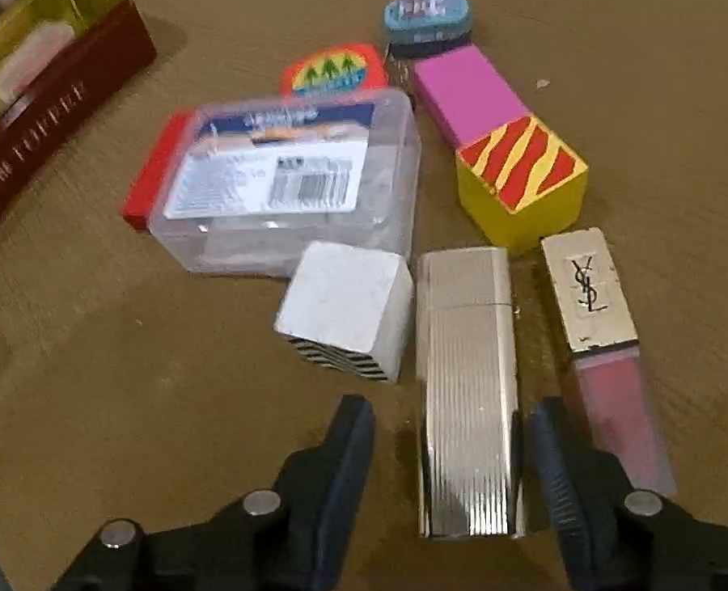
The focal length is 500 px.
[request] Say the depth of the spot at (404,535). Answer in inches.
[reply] Approximately 5.4 inches.
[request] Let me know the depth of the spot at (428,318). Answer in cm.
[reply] Approximately 14.5 centimetres.
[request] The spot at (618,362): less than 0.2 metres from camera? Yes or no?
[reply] Yes.
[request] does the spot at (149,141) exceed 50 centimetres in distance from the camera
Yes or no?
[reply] No.
